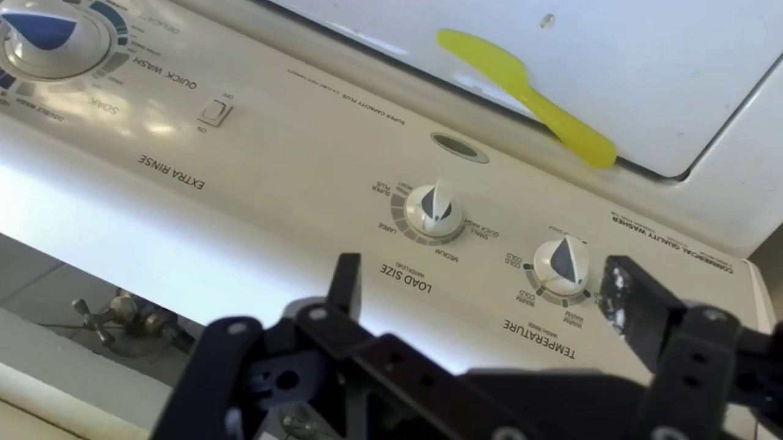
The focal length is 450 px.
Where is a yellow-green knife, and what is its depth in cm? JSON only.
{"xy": [526, 92], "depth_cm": 35.2}
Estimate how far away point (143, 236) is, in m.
0.266
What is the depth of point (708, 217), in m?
0.369
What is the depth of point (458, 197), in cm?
32.1
